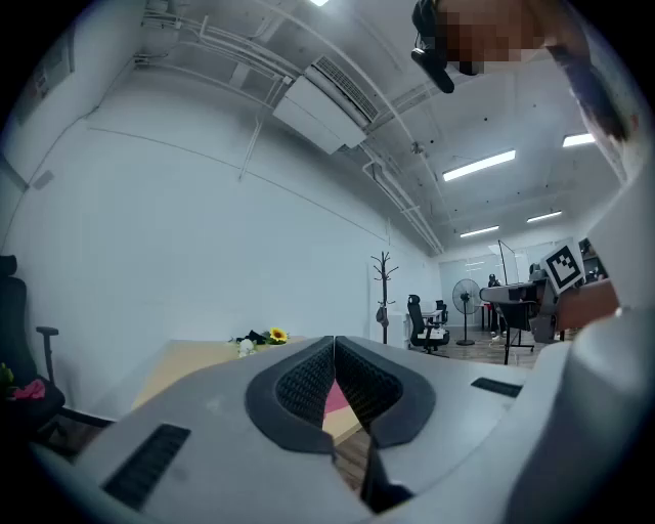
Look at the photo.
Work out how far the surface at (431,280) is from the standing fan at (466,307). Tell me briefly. About 1.96 m apart.
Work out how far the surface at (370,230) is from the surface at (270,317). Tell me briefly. About 1.96 m apart.
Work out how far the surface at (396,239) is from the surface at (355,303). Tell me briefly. About 1.87 m apart.
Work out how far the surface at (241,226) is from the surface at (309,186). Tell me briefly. About 0.95 m apart.
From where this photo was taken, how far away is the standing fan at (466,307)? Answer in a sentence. The depth is 2.62 m.
